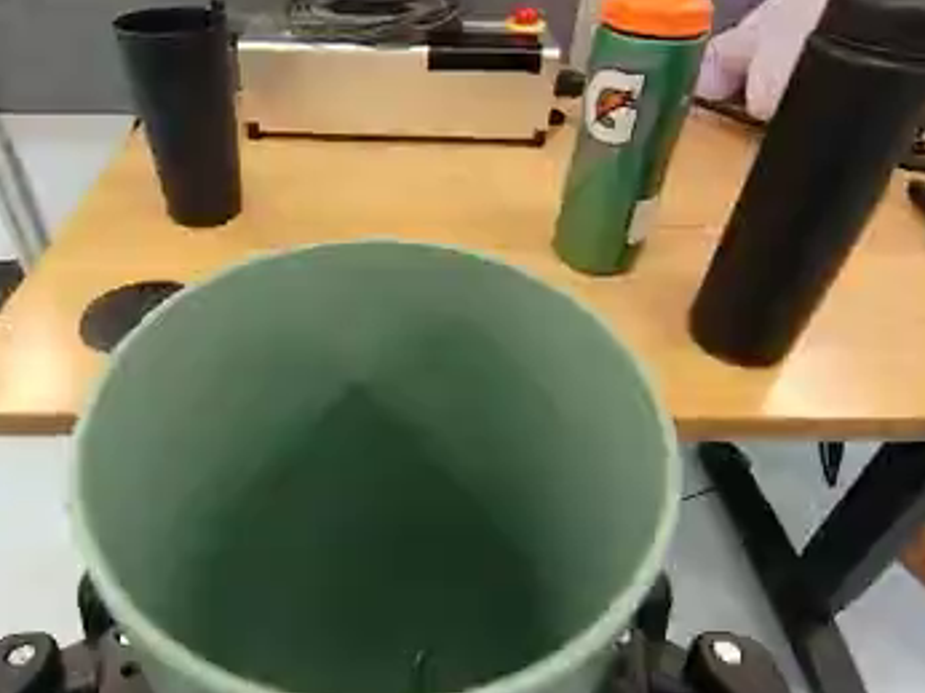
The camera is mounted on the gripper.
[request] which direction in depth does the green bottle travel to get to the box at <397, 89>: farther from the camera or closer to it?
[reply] farther
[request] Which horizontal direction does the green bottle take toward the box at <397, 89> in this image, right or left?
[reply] left
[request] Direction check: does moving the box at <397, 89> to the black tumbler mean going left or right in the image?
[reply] left
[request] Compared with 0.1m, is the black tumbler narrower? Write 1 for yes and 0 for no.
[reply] 1
